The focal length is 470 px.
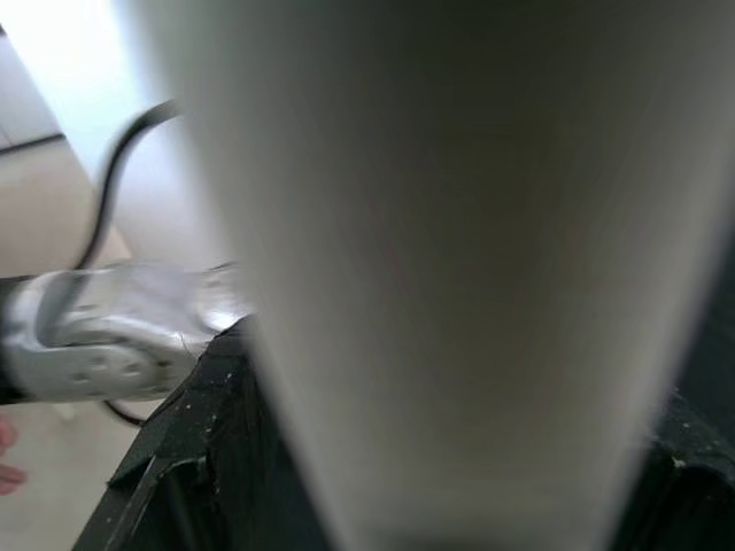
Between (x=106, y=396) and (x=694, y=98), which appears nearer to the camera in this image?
(x=694, y=98)

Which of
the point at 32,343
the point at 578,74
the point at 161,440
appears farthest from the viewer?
the point at 32,343

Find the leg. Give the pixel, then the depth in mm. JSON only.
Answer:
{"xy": [461, 288], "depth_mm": 52}

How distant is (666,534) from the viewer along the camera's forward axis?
0.215ft

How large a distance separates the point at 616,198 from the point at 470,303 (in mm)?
18

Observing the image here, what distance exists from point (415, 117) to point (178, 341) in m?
0.154

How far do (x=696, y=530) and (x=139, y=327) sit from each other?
16.9cm

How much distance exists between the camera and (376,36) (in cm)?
4.4

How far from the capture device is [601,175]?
46 millimetres

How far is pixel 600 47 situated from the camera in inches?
1.67

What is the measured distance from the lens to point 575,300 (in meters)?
0.052

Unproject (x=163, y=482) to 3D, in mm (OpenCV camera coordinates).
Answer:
(-26, 27, 59)

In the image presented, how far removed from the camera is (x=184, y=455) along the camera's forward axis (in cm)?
6.2

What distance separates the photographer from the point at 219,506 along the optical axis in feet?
0.210

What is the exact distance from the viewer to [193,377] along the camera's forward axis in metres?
0.074

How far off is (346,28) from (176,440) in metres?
0.056

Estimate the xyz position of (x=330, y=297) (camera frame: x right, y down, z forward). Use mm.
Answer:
(-5, 4, 58)

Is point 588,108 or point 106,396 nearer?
point 588,108
